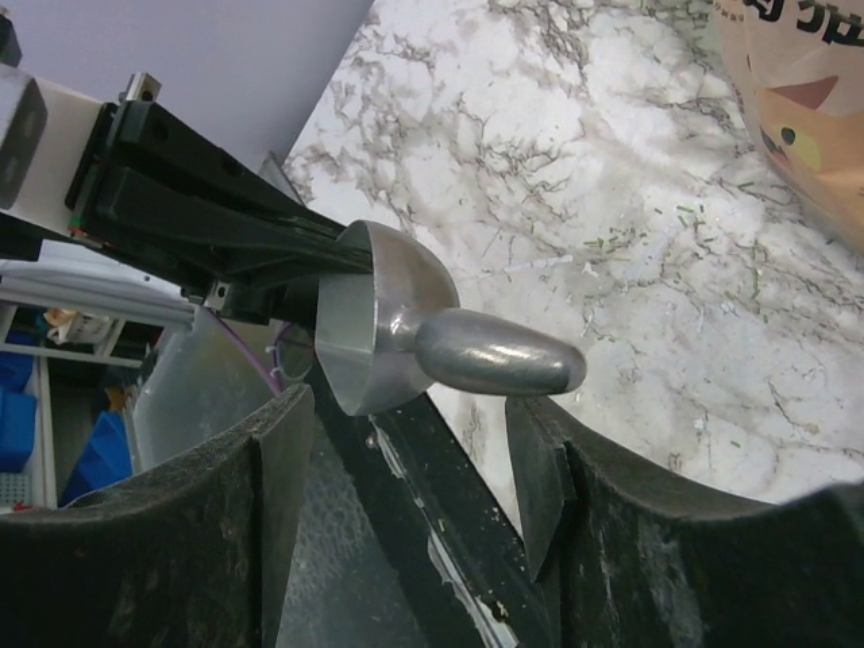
how long is the smooth grey scoop handle near 473,351 actually, not in the image
A: 12.1 cm B: 3.8 cm C: 6.8 cm
-> B
Looking at the picture, what's the actual width of the smooth grey scoop handle near 473,351?
-> 1.5 cm
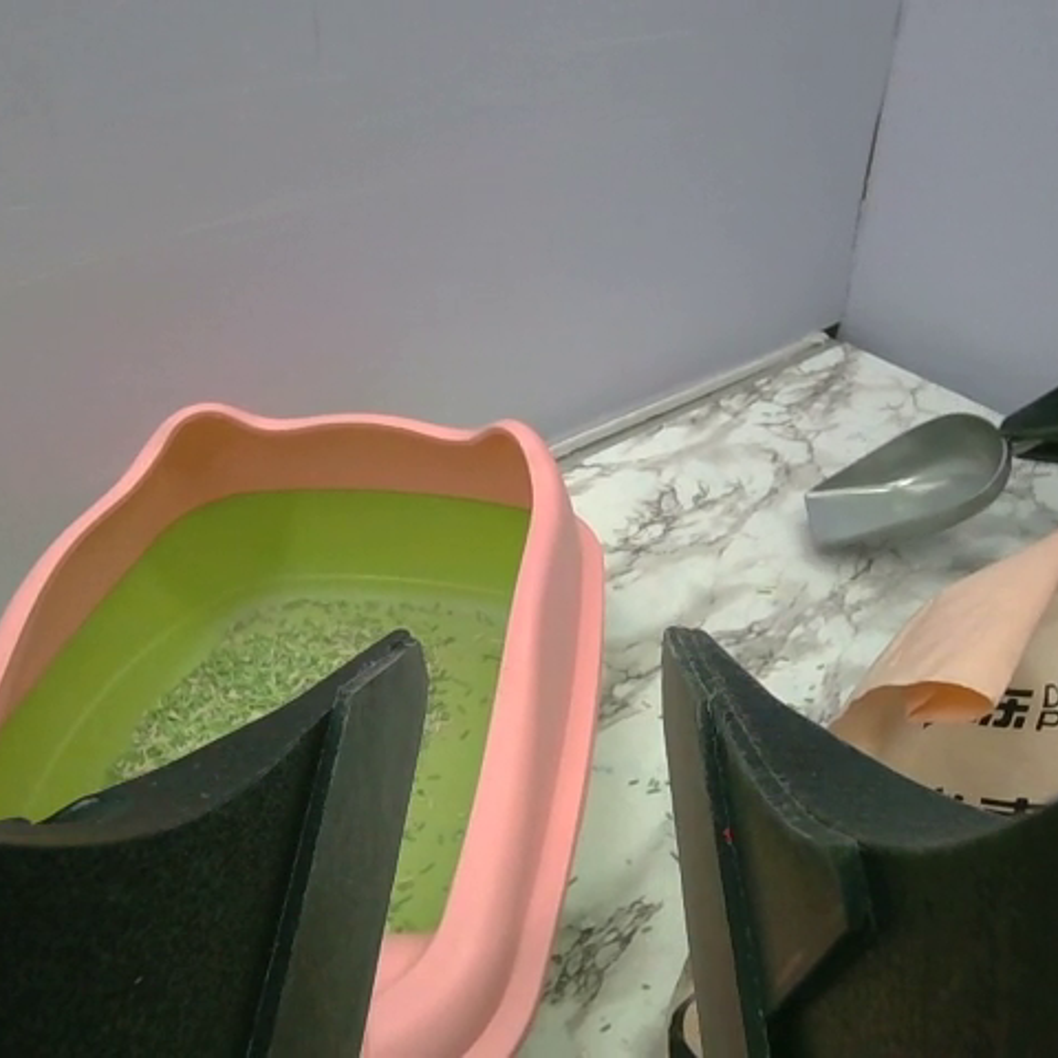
how long is the grey metal scoop near 940,472 actually, not in the image
A: 4.0 cm B: 7.5 cm C: 26.3 cm D: 14.1 cm
-> D
Looking at the picture, what's the actual width of the grey metal scoop near 940,472?
A: 23.1 cm B: 7.3 cm C: 13.0 cm
-> B
